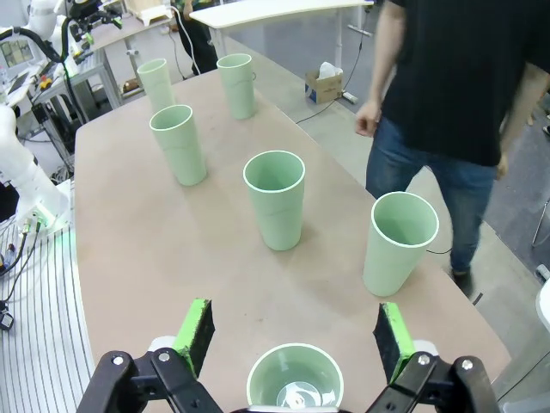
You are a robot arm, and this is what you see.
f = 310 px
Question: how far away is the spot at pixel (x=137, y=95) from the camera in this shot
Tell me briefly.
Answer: 309.2 centimeters from the camera.

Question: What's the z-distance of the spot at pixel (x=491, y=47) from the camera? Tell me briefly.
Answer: 45.4 centimeters or so.

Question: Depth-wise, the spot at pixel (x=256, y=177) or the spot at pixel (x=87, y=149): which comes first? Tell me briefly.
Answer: The spot at pixel (x=256, y=177), it seems.

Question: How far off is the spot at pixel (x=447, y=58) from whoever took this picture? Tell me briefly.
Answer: Approximately 51.7 centimeters.

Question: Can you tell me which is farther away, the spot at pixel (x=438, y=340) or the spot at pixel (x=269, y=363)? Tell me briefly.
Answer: The spot at pixel (x=438, y=340) is further away.

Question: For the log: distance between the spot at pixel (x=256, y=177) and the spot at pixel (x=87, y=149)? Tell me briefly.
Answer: roughly 67.7 centimeters

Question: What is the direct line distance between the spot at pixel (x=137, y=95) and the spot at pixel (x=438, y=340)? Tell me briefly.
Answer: Around 361.5 centimeters.

